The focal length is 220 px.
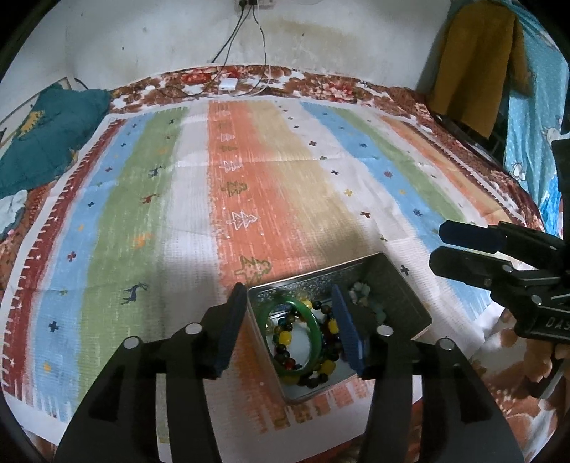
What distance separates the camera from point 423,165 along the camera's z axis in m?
0.535

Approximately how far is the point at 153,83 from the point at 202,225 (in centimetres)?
90.9

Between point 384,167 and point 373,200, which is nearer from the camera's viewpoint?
point 373,200

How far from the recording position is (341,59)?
857mm

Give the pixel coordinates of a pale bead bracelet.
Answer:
[360, 294]

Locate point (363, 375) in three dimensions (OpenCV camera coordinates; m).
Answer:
(0.026, 0.048, 0.061)

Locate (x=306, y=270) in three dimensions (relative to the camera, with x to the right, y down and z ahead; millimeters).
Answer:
(21, 42, 255)

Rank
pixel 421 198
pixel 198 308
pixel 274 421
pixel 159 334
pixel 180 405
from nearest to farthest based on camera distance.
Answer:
pixel 180 405, pixel 274 421, pixel 159 334, pixel 198 308, pixel 421 198

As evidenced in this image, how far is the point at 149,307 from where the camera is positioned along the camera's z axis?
0.187 metres

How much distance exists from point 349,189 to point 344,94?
2.434 ft

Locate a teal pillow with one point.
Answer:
(39, 139)

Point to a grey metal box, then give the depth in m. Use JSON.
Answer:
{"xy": [399, 285], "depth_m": 0.186}

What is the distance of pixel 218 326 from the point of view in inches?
3.10

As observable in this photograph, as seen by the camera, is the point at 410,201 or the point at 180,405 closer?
the point at 180,405

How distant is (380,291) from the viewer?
0.683ft

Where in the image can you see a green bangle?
[314, 321]

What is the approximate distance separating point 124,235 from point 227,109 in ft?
1.637

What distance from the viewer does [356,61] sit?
871 mm

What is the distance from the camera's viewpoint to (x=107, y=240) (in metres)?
0.230

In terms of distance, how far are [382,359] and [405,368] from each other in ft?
0.036

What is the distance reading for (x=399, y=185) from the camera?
0.423 meters

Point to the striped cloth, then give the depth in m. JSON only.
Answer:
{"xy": [249, 171], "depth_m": 0.370}
